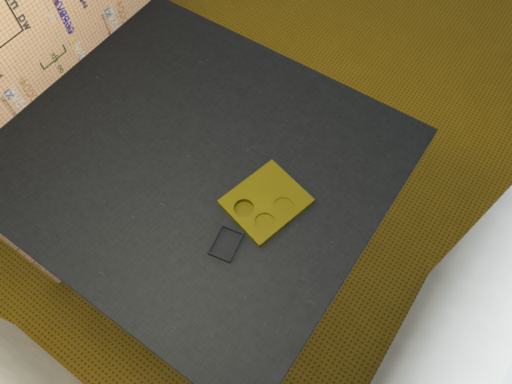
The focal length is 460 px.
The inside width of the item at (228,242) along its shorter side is 5 centimeters.
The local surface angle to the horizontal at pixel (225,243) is 0 degrees.
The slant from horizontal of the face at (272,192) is 0 degrees.
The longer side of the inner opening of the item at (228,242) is 7 centimeters.
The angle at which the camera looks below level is 61 degrees.
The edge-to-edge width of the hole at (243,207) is 5 centimeters.
